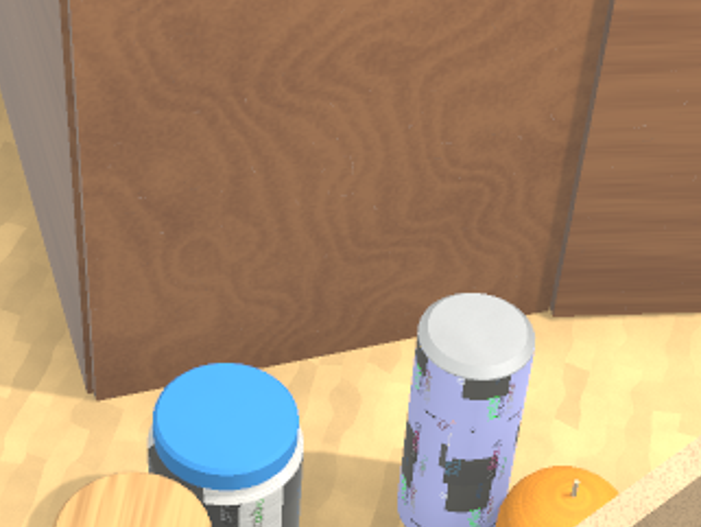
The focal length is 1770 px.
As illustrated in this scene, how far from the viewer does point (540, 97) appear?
88.1 cm

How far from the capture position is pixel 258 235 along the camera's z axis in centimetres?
88.5

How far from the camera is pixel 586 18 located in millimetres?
854

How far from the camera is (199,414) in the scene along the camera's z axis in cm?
80.9

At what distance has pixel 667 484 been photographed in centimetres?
70.0

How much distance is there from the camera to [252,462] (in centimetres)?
79.1
